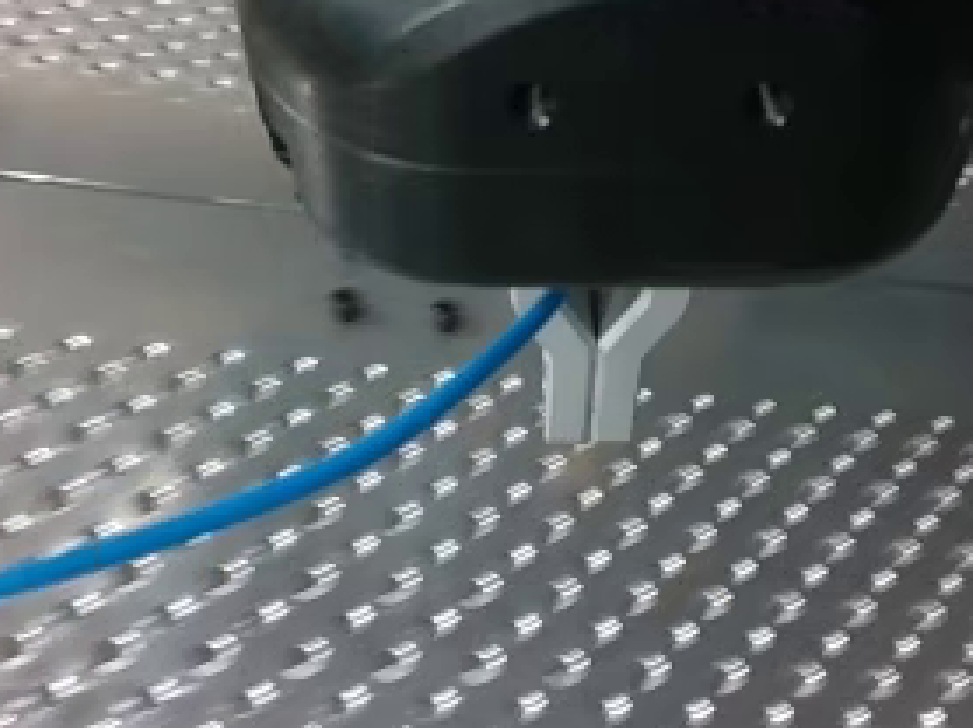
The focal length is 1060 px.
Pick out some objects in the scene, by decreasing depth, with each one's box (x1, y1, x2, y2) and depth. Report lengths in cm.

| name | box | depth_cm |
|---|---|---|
| black bolt | [430, 301, 466, 336] | 31.9 |
| black bolt | [329, 287, 368, 326] | 31.4 |

